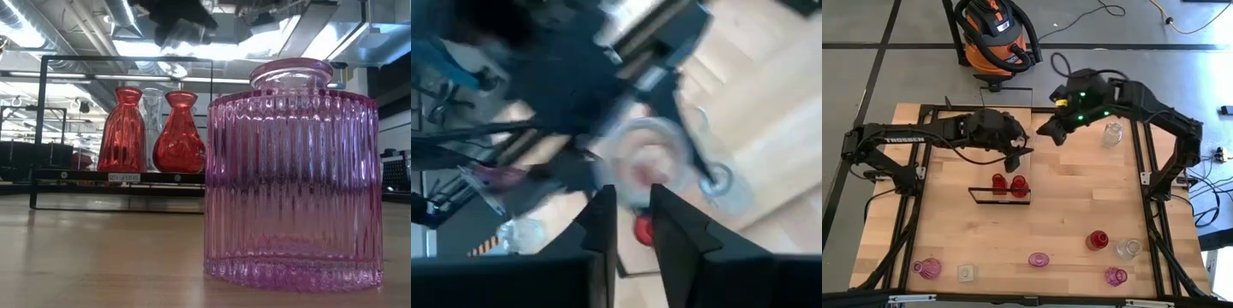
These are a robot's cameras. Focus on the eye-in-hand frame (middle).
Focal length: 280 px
How far should the end effector advance along its axis to be level with the vase at <650, 163>? (in centimetres)
Around 7.8 cm forward.

Does the hand's line of travel pass the vase at <650, 163> at a distance of 1 cm or less? Return a boolean.
False

